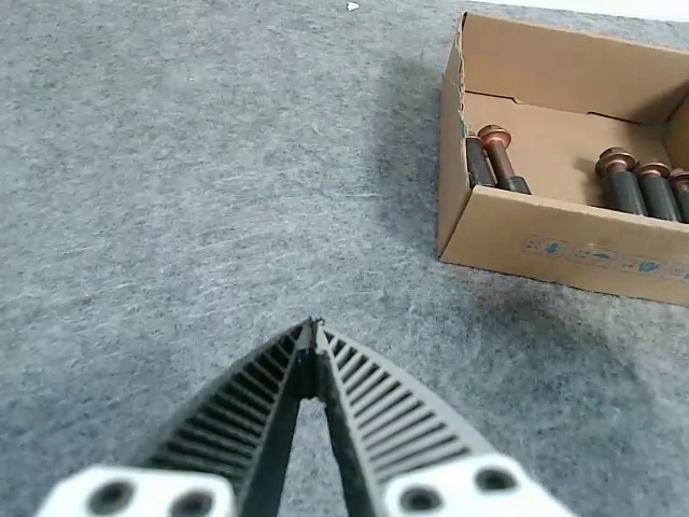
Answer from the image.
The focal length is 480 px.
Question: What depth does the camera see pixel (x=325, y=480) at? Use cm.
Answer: 17.6cm

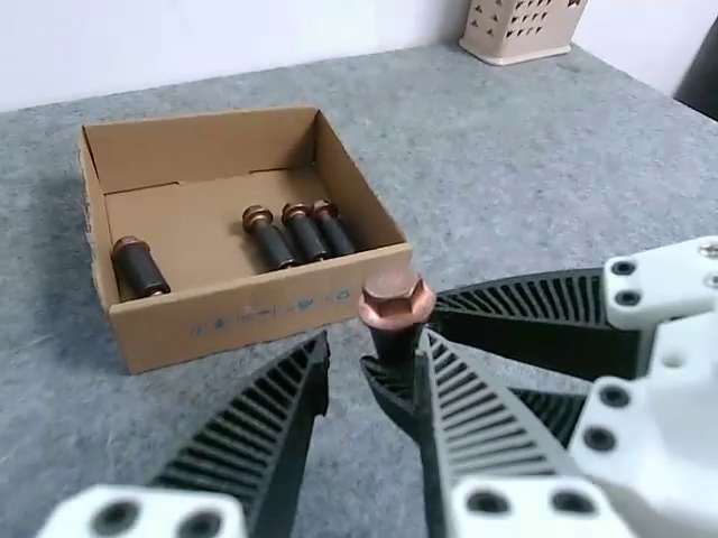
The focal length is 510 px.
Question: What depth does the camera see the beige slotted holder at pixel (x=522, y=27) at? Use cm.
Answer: 57.5cm

